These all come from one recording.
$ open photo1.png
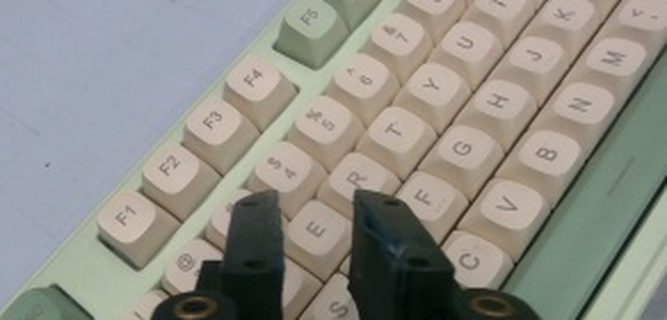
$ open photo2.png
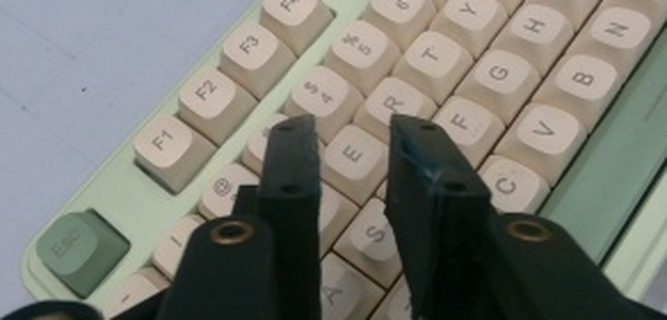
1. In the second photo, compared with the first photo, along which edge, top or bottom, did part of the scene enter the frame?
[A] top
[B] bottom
B
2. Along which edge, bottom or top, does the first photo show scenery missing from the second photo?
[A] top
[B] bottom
A
